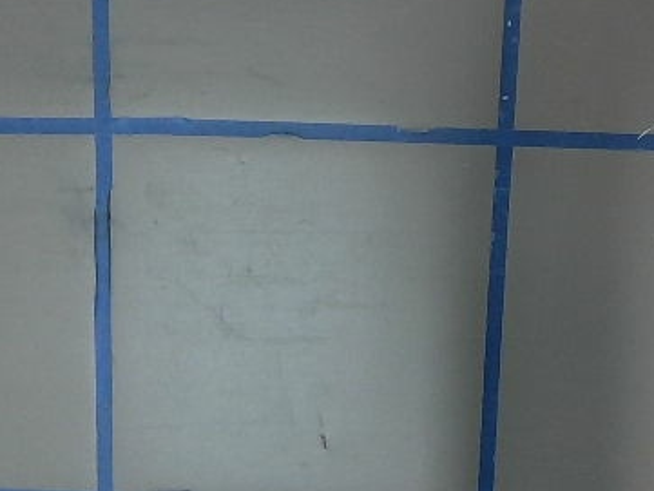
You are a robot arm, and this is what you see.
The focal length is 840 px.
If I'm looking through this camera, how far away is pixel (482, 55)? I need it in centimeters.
About 48.3 centimeters from the camera.
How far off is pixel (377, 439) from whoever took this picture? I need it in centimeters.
Around 53.1 centimeters.
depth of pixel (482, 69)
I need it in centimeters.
I'd say 48.5 centimeters.
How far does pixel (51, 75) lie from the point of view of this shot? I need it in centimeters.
Maybe 50.5 centimeters.
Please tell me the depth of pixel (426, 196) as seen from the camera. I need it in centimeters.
Roughly 50.1 centimeters from the viewpoint.
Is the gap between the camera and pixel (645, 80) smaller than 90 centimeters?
yes
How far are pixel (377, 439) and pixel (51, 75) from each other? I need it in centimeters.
It comes to 29.7 centimeters.
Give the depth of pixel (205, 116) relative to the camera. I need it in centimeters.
The depth is 50.2 centimeters.
